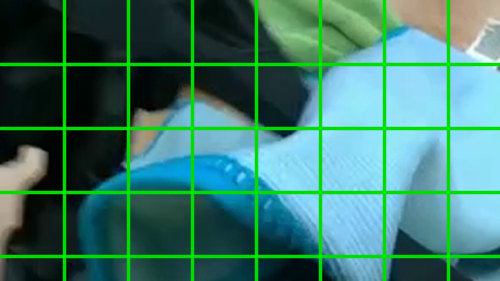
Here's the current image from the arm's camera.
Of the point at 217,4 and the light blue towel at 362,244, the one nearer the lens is the light blue towel at 362,244.
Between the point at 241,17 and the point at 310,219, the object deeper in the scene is the point at 241,17.
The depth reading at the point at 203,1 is 0.168 m.
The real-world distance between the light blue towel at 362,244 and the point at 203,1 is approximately 0.111 m.
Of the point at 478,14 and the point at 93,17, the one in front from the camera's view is the point at 93,17.
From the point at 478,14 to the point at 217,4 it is 0.385 m.
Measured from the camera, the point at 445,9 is 0.483 m away.
